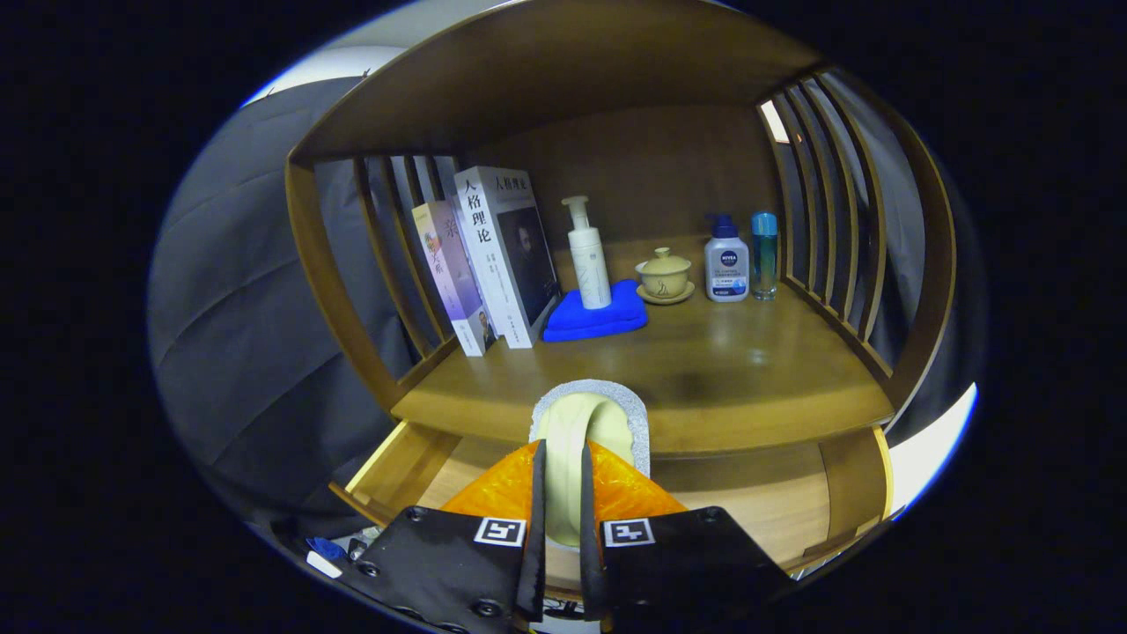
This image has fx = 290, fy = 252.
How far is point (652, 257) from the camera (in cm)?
45.4
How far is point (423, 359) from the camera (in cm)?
36.0
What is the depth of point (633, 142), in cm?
35.7
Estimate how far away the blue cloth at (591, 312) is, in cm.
38.5
